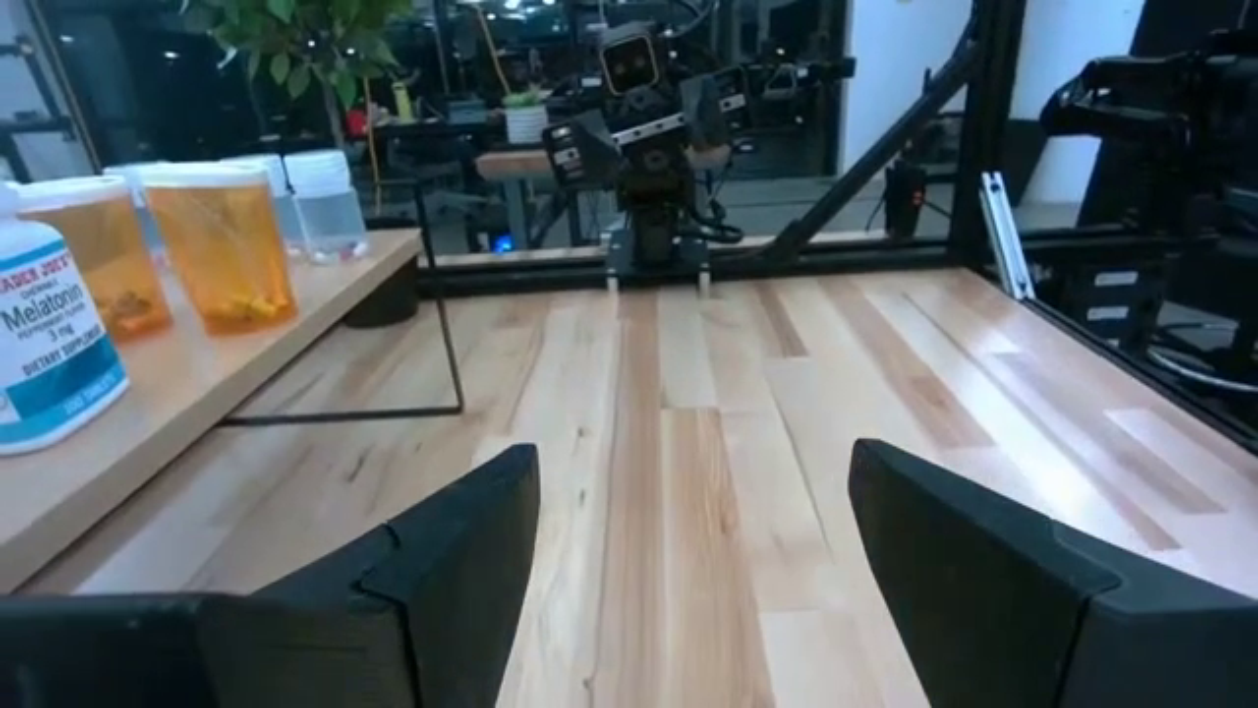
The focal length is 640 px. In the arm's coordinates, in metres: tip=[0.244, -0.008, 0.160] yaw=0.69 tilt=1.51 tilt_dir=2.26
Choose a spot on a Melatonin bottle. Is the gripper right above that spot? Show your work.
Melatonin bottle: pixel (40, 325)
Where the gripper would land: below the picture
Offset right in the picture ~ -0.192 m
Offset up in the picture ~ 0.087 m
Picture right, in the arm's axes = (cos(yaw), sin(yaw)) = (cos(0.69), sin(0.69)) = (0.771, 0.637)
Picture up, in the arm's axes = (-sin(yaw), cos(yaw)) = (-0.637, 0.771)
Move = offset right * picture right + offset up * picture up = -0.192 * (0.771, 0.637) + 0.087 * (-0.637, 0.771) = (-0.203, -0.055) m
New position = tip + move = (0.244, -0.008) + (-0.203, -0.055) = (0.041, -0.063) m
Length of the move = sqrt((-0.203)**2 + (-0.055)**2) = 0.210 m
Lined up (within 0.02 m)? 0.210 >= 0.02, so no
